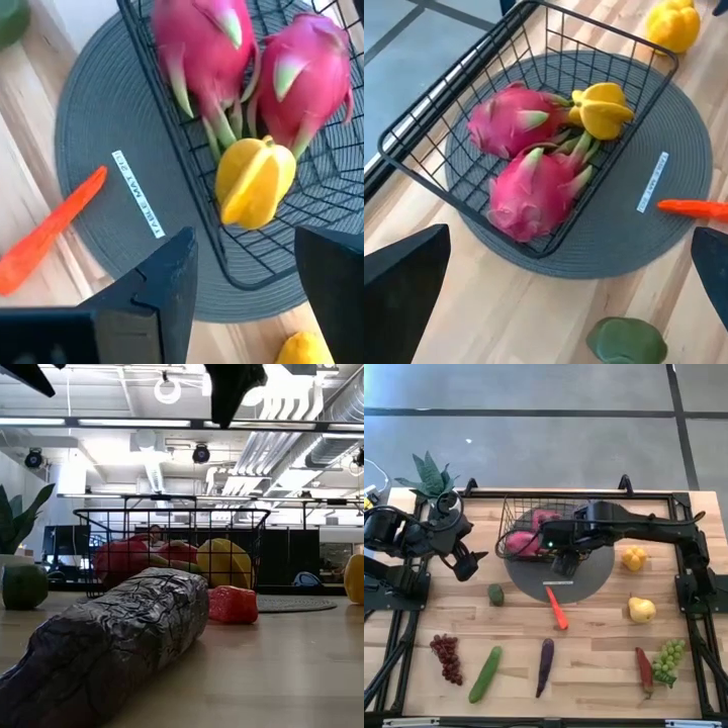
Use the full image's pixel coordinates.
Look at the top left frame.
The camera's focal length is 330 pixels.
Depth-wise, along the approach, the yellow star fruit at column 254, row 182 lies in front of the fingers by seventeen centimetres.
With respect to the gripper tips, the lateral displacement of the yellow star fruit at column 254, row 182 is two centimetres to the right.
